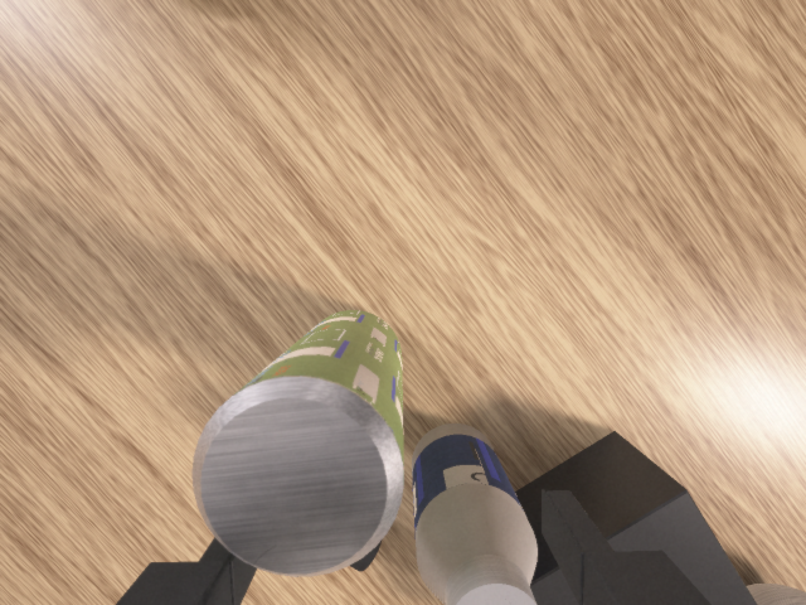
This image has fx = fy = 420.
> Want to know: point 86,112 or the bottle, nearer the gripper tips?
The bottle.
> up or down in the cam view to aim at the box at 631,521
Down.
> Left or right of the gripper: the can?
Left.
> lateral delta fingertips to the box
Right 0.097 m.
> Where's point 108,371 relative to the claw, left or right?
Left.
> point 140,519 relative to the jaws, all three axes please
Left 0.153 m; down 0.064 m; forward 0.096 m.
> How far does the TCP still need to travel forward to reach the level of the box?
0.035 m.
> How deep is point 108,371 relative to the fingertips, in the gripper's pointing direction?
0.095 m.
